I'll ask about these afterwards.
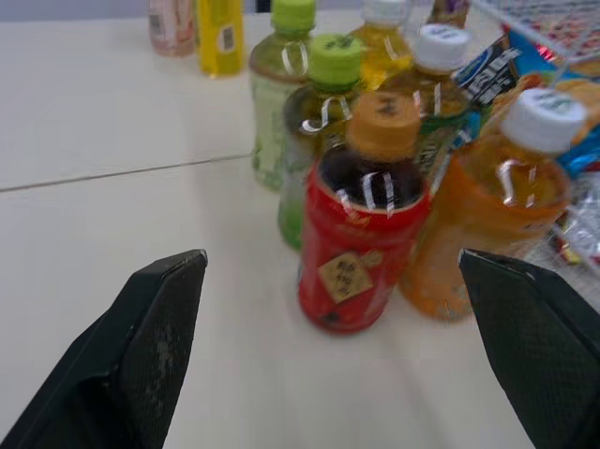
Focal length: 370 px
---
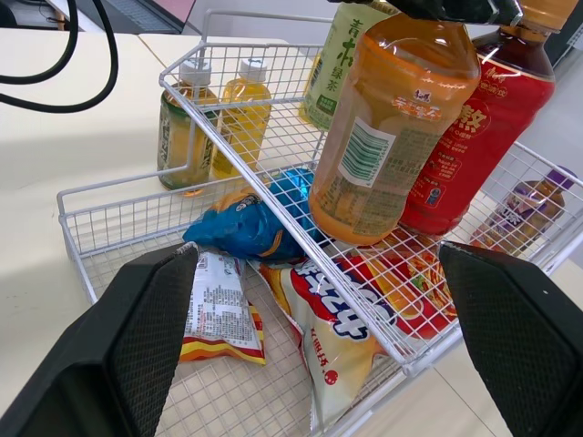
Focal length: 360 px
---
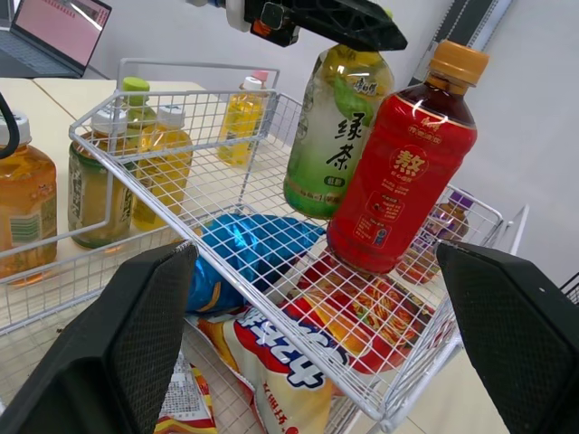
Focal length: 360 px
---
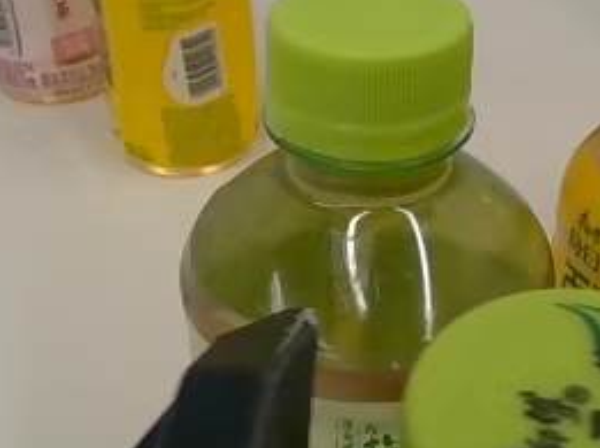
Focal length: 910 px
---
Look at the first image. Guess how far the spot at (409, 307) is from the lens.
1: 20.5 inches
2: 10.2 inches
2: 10.2 inches
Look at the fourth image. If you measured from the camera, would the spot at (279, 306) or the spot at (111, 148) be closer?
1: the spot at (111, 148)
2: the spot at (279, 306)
2: the spot at (279, 306)
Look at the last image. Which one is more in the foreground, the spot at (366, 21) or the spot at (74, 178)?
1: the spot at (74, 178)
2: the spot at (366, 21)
2: the spot at (366, 21)
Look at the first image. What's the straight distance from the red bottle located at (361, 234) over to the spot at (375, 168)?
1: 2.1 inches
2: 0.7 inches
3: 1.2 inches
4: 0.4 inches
3: 1.2 inches
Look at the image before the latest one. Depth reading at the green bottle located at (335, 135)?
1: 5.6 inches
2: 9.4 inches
2: 9.4 inches
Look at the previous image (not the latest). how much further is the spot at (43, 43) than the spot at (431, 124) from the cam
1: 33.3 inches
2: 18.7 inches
1: 33.3 inches
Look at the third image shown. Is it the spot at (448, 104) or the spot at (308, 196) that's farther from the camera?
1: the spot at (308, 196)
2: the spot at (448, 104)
1: the spot at (308, 196)
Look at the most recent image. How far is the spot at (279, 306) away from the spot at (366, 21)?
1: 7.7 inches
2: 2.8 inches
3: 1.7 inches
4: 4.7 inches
3: 1.7 inches
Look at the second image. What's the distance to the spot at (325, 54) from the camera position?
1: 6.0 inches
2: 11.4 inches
2: 11.4 inches
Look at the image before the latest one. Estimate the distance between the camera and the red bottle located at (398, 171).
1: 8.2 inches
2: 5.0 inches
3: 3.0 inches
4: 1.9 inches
1: 8.2 inches
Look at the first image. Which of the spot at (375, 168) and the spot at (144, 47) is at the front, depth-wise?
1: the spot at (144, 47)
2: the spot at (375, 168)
2: the spot at (375, 168)
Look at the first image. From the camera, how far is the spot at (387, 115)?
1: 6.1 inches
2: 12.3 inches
1: 6.1 inches
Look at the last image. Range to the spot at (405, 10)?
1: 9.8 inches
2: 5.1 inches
2: 5.1 inches
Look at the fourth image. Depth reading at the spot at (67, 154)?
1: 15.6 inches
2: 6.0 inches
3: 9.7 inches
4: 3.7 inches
1: 15.6 inches
